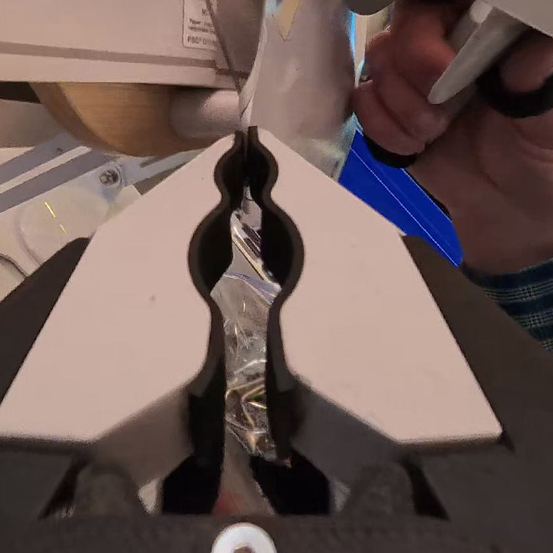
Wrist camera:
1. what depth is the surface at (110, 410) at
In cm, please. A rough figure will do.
7 centimetres.
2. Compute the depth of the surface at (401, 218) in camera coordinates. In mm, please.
663 millimetres.
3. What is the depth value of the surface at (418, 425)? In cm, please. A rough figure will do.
7 centimetres.
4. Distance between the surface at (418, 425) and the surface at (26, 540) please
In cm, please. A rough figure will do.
4 centimetres.
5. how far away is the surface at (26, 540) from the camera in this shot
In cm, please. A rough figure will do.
5 centimetres.
